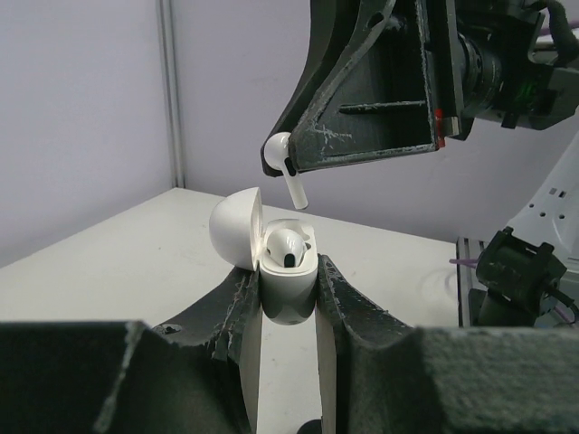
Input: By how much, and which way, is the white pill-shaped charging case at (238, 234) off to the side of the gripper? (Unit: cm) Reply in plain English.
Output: The horizontal offset in the image from the tool tip to the white pill-shaped charging case is 1.7 centimetres to the left.
